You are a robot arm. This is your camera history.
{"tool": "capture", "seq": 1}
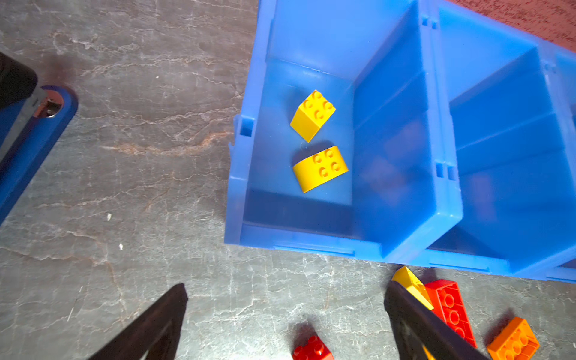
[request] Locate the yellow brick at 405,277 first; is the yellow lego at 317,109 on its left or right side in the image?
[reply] left
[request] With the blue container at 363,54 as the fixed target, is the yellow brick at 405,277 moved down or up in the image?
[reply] up
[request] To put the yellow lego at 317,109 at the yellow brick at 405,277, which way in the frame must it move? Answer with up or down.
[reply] down
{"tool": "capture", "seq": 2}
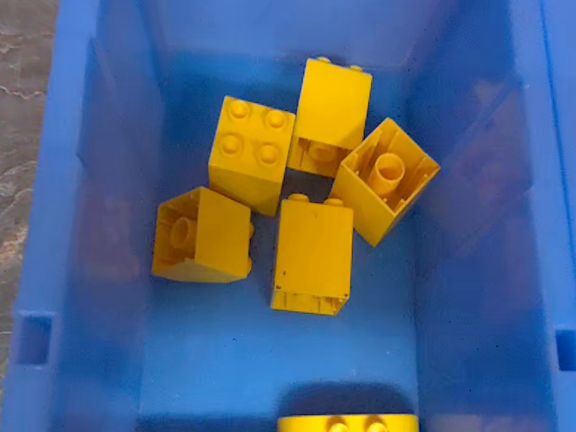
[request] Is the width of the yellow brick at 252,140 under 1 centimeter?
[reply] no
